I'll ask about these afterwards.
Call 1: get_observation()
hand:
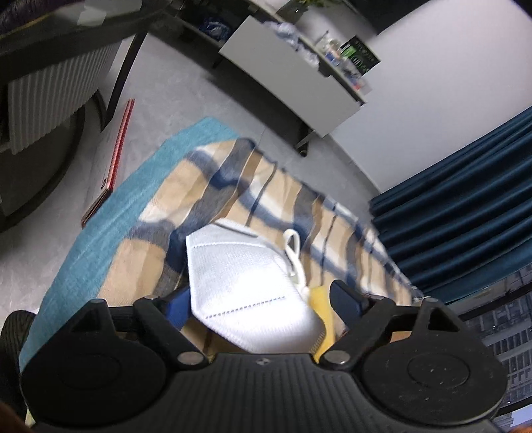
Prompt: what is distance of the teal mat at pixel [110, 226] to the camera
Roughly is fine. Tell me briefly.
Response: Approximately 14 centimetres.

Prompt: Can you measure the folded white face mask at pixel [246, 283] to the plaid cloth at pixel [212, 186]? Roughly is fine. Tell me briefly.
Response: The distance is about 11 centimetres.

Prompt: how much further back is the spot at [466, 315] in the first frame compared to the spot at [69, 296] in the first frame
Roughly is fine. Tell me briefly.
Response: 174 centimetres farther.

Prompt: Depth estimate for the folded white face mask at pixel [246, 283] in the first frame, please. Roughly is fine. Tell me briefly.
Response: 12 centimetres from the camera.

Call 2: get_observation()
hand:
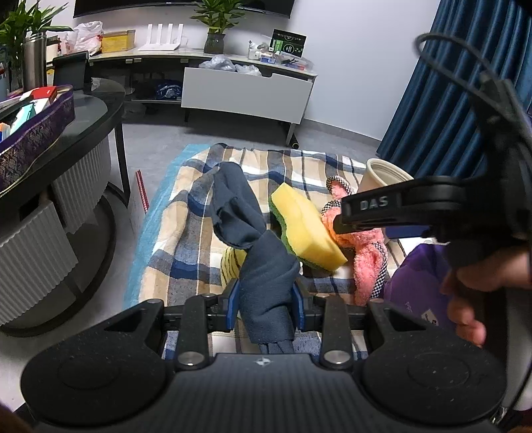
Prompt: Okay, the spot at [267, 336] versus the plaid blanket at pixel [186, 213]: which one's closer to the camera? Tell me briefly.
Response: The spot at [267, 336] is in front.

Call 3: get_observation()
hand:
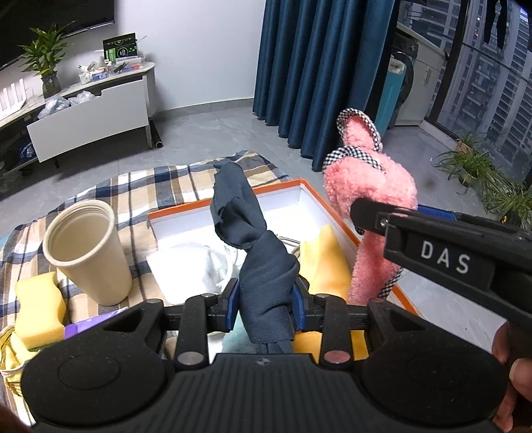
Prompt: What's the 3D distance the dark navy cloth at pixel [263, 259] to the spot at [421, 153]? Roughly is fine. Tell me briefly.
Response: Estimated: 189 centimetres.

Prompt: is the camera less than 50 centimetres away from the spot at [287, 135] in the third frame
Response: Nope.

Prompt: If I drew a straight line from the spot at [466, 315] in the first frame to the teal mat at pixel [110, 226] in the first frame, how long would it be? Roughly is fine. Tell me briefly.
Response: approx 298 centimetres

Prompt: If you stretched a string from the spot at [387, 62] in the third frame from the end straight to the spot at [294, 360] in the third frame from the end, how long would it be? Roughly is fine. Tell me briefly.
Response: Just about 148 centimetres.

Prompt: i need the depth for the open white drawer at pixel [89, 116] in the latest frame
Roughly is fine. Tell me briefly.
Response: 77 centimetres.

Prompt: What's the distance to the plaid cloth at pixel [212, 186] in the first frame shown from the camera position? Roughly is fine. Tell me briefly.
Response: 20 centimetres.

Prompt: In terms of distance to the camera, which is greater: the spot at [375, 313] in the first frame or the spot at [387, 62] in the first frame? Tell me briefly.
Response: That would be the spot at [387, 62] in the first frame.

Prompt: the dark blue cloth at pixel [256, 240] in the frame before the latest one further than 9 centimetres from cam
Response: Yep.

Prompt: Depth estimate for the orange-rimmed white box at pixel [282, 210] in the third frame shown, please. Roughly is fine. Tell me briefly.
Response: It's about 36 centimetres away.

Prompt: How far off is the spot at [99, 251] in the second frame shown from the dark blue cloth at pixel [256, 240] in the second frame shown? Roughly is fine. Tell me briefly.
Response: Looks like 65 centimetres.

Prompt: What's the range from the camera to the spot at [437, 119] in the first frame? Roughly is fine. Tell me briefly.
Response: Maybe 113 centimetres.

